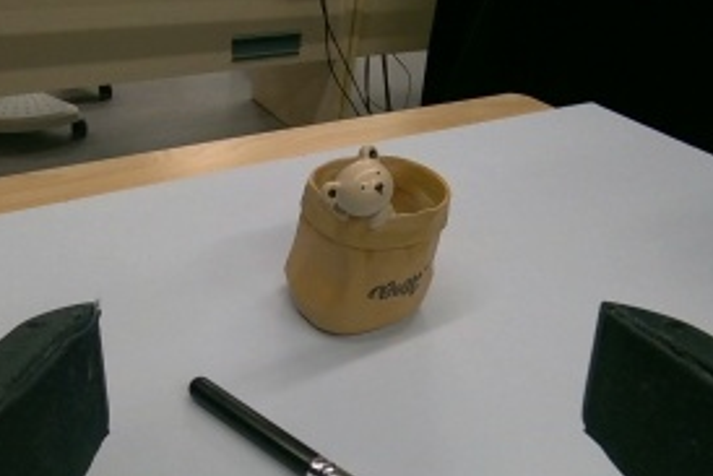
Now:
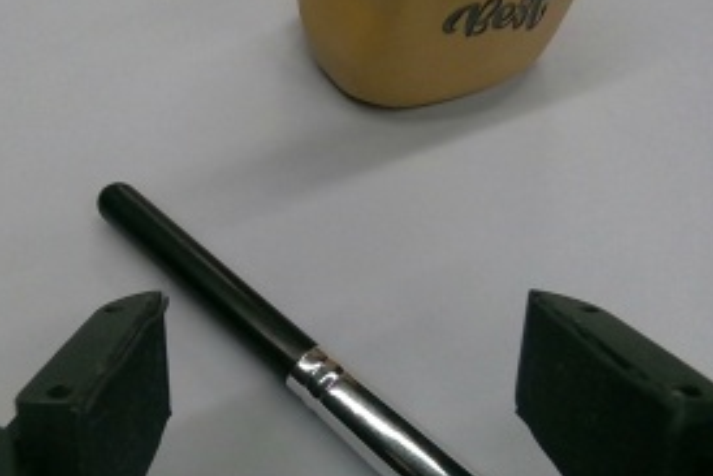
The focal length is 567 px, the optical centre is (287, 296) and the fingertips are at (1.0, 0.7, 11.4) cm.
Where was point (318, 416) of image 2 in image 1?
out of view
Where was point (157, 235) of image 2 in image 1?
[225, 404]
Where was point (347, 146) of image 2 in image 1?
[321, 356]
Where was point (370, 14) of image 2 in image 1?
[331, 289]
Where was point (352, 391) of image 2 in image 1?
out of view
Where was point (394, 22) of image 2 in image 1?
[343, 293]
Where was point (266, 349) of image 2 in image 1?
[293, 459]
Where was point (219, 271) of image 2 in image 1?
[264, 420]
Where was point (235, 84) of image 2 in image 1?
[253, 322]
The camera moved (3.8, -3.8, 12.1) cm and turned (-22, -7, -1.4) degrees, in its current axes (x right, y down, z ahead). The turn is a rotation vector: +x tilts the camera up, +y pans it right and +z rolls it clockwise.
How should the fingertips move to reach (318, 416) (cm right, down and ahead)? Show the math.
Match in image 1: out of view, so can't triangulate
Depth ≈ 13.3 cm
Right of the camera = (x - centre x) · depth / focal length = (318 - 287) · 13.3 / 567 = 0.7 cm
Down from the camera = (y - centre y) · depth / focal length = (416 - 296) · 13.3 / 567 = 2.8 cm
Offset = (right, down, depth) - fingertips = (0.7, 2.8, 13.3) - (1.0, 0.7, 11.4) = (-0.3, 2.1, 1.9) cm
If I closed now, would that point be between the fingertips? no
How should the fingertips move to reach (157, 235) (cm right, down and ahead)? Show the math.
Match in image 1: (225, 404)
Lens distortion: small
With the camera's turn undone = (225, 404) rotated by (22, 7, 1.4) degrees = (295, 183)
Parallax in x = 295 - 157 = 138 px
Pixels from centre = 295 - 287 = 8 px
Depth = (focal length · move right - pixels from centre · move ahead) / parallax = (567 · 3.8 - 8 · 12.1) / 138 = (2154.6 - 96.8) / 138 = 2057.8 / 138 = 14.9 cm
Right of the camera = (x - centre x) · depth / focal length = (157 - 287) · 14.9 / 567 = -3.4 cm
Down from the camera = (y - centre y) · depth / focal length = (235 - 296) · 14.9 / 567 = -1.6 cm
Offset = (right, down, depth) - fingertips = (-3.4, -1.6, 14.9) - (1.0, 0.7, 11.4) = (-4.4, -2.3, 3.5) cm
If I closed now, would that point be between the fingertips? no
